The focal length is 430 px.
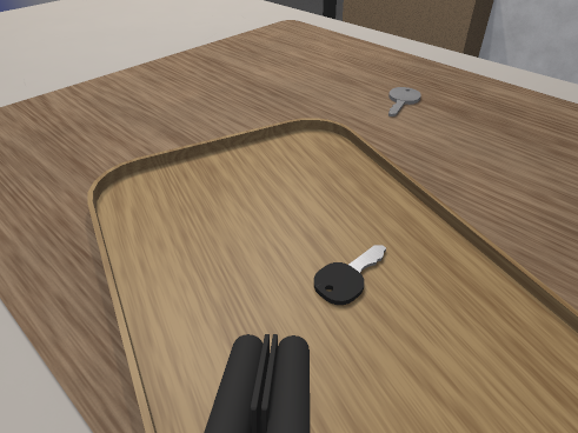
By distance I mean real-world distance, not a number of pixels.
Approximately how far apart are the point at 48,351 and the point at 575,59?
137.0 centimetres

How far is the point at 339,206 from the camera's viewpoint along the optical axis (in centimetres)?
25.4

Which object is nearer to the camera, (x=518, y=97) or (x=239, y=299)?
(x=239, y=299)

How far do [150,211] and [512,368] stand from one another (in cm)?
20.2

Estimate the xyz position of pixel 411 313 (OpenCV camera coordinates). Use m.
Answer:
(0.057, 0.045, 0.194)

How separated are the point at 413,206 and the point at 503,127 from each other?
5.38 inches

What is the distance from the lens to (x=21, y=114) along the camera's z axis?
0.353 m

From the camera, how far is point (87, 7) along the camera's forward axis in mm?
587

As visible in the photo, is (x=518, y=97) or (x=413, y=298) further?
(x=518, y=97)

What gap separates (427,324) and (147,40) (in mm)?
444

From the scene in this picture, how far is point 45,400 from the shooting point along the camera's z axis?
0.172 metres

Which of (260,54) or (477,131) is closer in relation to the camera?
(477,131)

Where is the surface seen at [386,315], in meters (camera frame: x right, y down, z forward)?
(0.045, 0.046, 0.194)

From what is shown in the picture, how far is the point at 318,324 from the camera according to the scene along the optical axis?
19.1 cm

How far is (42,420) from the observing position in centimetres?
16.6

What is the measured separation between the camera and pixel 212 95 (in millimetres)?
377

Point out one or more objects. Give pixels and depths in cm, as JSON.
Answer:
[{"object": "tray", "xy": [389, 362], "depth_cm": 17.6}, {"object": "key", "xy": [346, 277], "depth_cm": 20.8}]

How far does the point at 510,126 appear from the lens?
33.1cm
